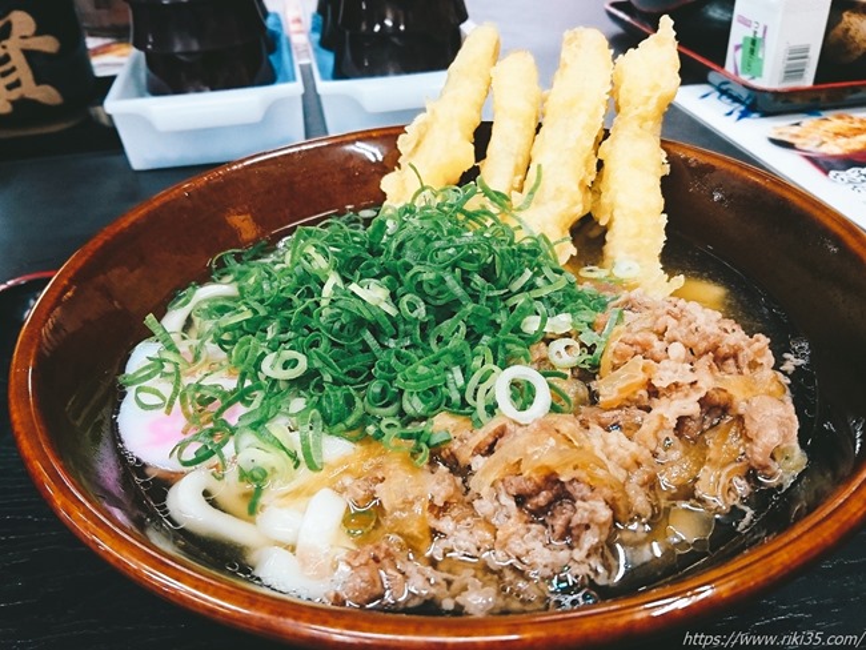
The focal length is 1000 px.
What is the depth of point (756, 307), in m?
0.312
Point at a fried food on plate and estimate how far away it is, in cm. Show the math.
Pixel: (638, 163)
Opposite edges: (630, 280), (665, 16)
Size in pixels = √((665 − 630)² + (280 − 16)²) = 266 px
Real size ≈ 8.9 cm
Depth = focal length × real size / size in pixels = 1000 × 8.9 / 266 = 33.5 cm
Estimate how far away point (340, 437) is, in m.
0.265
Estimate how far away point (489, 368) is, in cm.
26.8
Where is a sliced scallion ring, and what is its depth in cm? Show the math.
Pixel: (506, 394)
Opposite edges: (502, 370), (541, 416)
Size in pixels = √((541 − 502)² + (416 − 370)²) = 60 px
Real size ≈ 1.5 cm
Depth = focal length × real size / size in pixels = 1000 × 1.5 / 60 = 25.0 cm
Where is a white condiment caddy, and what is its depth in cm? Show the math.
Pixel: (208, 115)
Opposite edges: (117, 128), (301, 99)
Size in pixels = √((301 − 117)² + (128 − 99)²) = 186 px
Real size ≈ 8.3 cm
Depth = focal length × real size / size in pixels = 1000 × 8.3 / 186 = 44.6 cm
